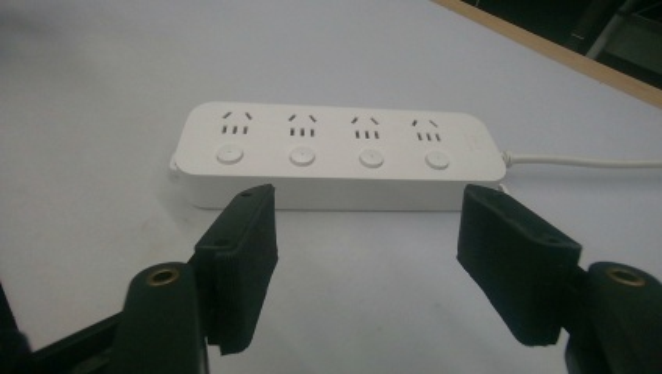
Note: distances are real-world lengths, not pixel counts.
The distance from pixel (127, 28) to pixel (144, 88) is 109 millimeters.
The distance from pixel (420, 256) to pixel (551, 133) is 190 millimeters.
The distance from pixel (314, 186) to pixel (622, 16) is 1627 millimeters.
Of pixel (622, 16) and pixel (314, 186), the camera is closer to pixel (314, 186).
